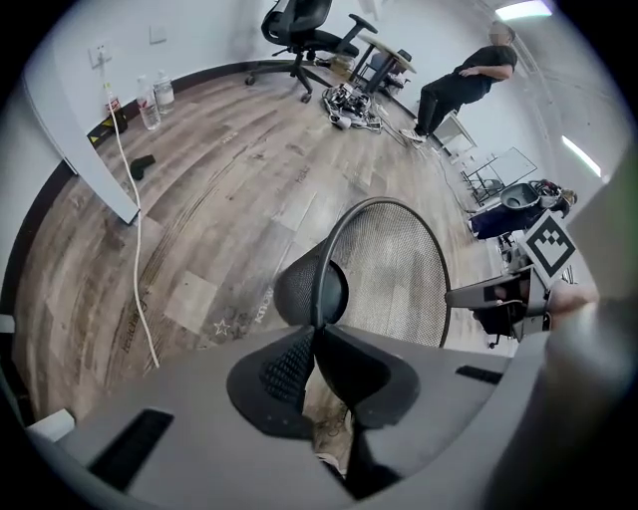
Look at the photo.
(1) what depth is pixel 275,185 at
Solution: Close to 43.7 cm.
(2) Compute the depth of pixel 194,313 in camera coordinates.
Solution: Roughly 26.1 cm.
(3) how far away is pixel 257,333 from the camera in this shot
Solution: 30.2 cm.
(4) How far is pixel 261,186 from where the picture was taken?
Solution: I'd estimate 41.7 cm.
(5) Need depth of pixel 217,199 from the camera.
Solution: Roughly 35.3 cm from the viewpoint.
(6) Is pixel 386,319 at less than 75 cm from the camera?
Solution: Yes
